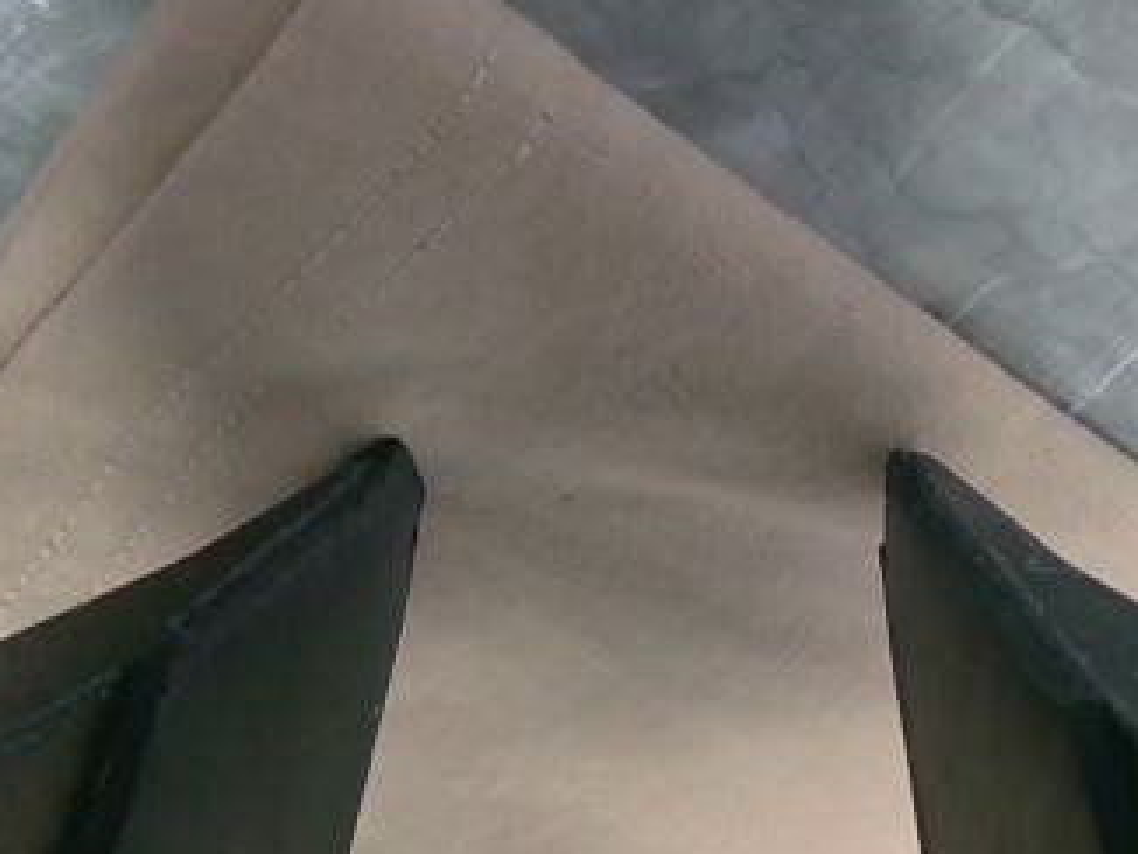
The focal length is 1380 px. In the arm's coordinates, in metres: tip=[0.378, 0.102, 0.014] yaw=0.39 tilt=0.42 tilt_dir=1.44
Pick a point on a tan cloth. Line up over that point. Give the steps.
Tan cloth: pixel (348, 211)
Spot straight below the gripper: (623, 441)
Error right in the picture ≈ -0.027 m
Error up in the picture ≈ 0.032 m
Picture right, in the arm's axes = (cos(yaw), sin(yaw)) = (cos(0.39), sin(0.39)) = (0.925, 0.380)
Picture up, in the arm's axes = (-sin(yaw), cos(yaw)) = (-0.380, 0.925)
Move = error right × picture right + error up × picture up = -0.027 × (0.925, 0.380) + 0.032 × (-0.380, 0.925) = (-0.037, 0.019) m
New position = tip + move = (0.378, 0.102) + (-0.037, 0.019) = (0.341, 0.121) m
Length of the move = √((-0.037)² + 0.019²) = 0.042 m
Lined up before moving (within 0.02 m)? 0.042 ≥ 0.02, so no
